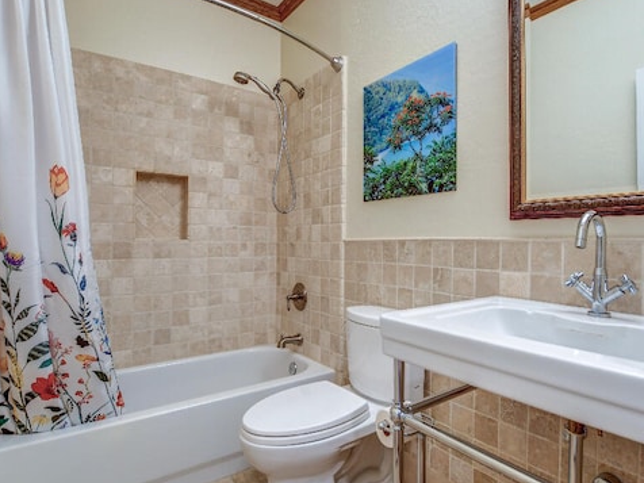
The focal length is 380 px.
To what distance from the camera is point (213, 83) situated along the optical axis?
2.42 m

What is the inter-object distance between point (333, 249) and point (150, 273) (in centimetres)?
104

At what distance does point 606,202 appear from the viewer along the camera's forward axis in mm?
959

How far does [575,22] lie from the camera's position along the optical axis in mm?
1039

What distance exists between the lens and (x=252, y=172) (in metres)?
2.57

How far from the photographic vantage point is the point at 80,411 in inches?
64.4

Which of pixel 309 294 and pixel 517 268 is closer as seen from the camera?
pixel 517 268

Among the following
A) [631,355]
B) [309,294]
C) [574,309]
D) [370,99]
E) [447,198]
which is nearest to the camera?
[631,355]

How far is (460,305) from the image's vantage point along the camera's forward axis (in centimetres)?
108

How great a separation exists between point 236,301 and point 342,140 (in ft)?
4.04

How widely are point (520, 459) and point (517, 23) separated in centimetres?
138

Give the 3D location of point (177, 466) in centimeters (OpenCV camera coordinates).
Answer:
(-58, 92, 167)

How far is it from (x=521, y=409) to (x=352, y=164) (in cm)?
131

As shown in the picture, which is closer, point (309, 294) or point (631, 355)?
point (631, 355)

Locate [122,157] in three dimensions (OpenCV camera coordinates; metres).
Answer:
(-1.06, -0.46, 2.19)

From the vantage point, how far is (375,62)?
1.79 meters

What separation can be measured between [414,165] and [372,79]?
534 mm

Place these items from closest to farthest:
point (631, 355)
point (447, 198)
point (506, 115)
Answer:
point (631, 355), point (506, 115), point (447, 198)

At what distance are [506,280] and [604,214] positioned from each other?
0.35 metres

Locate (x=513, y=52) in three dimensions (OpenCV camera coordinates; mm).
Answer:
(621, -613, 1162)

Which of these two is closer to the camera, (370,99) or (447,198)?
(447,198)

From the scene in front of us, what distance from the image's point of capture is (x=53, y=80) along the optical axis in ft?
5.30

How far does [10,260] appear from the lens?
1534 mm
